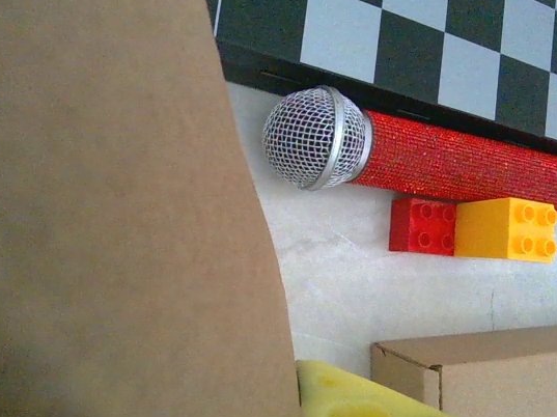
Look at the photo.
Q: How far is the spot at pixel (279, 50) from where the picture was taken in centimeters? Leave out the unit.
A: 19
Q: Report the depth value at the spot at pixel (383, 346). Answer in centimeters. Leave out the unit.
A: 23
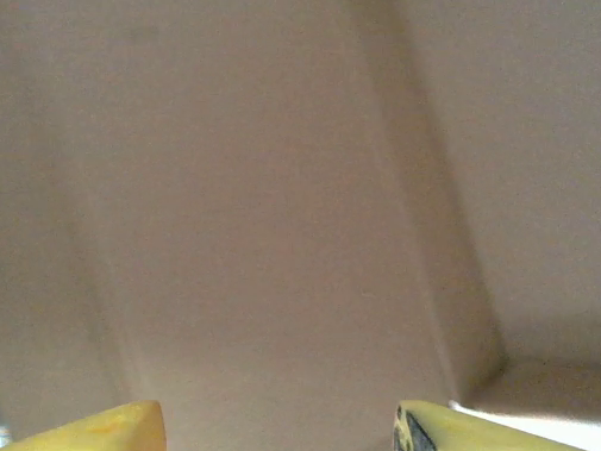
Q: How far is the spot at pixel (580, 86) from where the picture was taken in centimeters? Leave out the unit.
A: 24
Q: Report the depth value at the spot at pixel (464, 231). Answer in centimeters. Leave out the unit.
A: 29
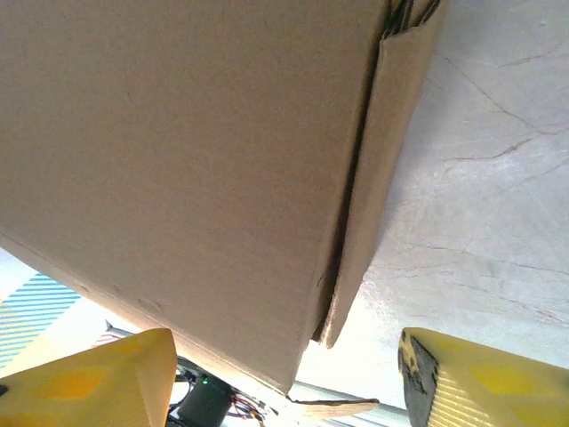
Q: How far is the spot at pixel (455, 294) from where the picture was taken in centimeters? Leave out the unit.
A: 19
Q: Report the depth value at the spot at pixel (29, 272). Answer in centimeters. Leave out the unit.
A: 61
